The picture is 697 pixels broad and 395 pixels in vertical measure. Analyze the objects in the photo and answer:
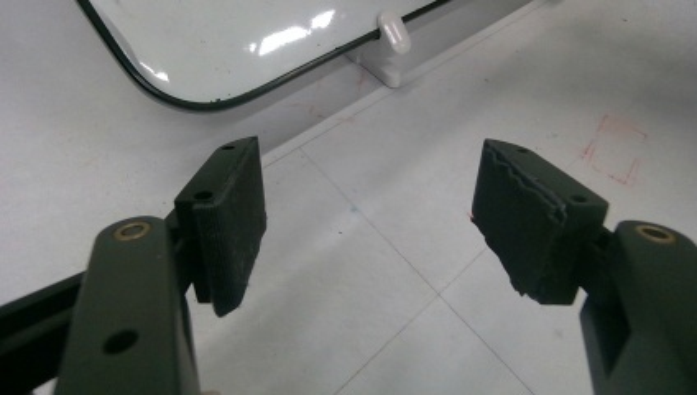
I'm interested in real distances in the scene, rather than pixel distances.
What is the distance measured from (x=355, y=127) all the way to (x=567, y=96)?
13.2 cm

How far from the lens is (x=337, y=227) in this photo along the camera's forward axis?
6.06 inches

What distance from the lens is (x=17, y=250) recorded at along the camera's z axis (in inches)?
5.42

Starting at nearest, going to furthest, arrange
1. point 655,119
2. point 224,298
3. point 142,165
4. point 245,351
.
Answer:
point 224,298 → point 245,351 → point 142,165 → point 655,119

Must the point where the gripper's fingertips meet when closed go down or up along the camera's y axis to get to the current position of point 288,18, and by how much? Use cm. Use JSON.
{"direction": "up", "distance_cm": 7.3}

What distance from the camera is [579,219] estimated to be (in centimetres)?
7.5

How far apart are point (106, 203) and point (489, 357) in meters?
0.167

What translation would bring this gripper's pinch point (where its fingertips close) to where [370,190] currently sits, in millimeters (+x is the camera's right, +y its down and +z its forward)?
(5, 1, 58)

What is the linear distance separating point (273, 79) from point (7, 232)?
0.403 feet

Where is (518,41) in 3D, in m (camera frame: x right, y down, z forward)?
(0.112, -0.103, 0.234)

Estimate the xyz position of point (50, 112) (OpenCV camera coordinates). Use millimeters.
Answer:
(-147, -42, 174)

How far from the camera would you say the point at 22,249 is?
5.44 inches

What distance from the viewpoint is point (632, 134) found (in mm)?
199

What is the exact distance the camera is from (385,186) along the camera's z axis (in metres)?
0.167

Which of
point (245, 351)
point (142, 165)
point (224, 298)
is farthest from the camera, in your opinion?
point (142, 165)

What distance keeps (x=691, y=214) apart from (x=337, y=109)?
0.598ft

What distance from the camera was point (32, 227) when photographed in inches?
5.63

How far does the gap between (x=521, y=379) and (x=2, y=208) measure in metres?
0.215

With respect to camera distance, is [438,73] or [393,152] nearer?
[393,152]

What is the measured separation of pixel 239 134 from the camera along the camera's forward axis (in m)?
0.176

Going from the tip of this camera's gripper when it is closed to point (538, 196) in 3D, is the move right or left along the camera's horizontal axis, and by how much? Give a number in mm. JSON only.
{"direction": "right", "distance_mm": 38}

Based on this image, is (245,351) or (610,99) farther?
(610,99)

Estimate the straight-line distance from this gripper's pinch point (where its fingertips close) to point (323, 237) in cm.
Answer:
5.1

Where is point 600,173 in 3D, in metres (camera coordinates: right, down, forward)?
(0.130, -0.012, 0.182)

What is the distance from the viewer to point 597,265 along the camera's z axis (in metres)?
0.072

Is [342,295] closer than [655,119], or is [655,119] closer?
[342,295]

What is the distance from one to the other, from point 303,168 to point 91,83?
0.125m
